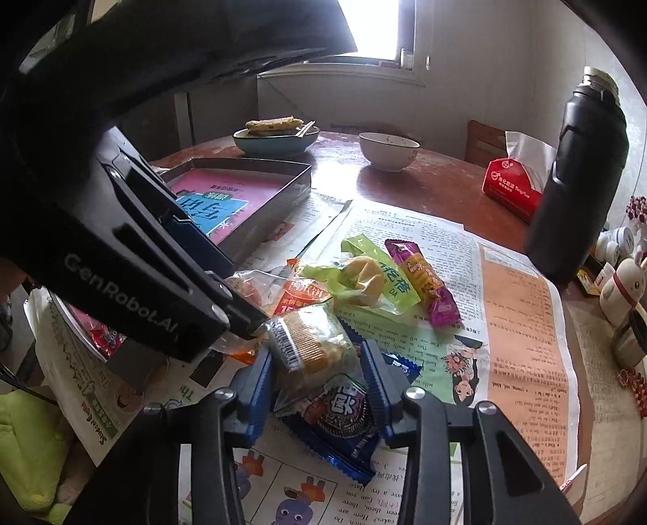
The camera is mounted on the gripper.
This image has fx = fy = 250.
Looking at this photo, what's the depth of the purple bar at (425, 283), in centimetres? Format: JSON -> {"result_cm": 17.2}
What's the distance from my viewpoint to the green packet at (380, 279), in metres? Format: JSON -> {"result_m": 0.155}
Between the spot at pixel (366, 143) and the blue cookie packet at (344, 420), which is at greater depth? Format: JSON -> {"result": "spot at pixel (366, 143)"}
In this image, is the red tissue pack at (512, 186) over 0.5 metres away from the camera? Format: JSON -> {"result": false}
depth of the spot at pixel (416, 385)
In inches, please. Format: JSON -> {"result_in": 5.3}
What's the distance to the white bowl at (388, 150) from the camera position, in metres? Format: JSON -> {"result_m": 0.359}
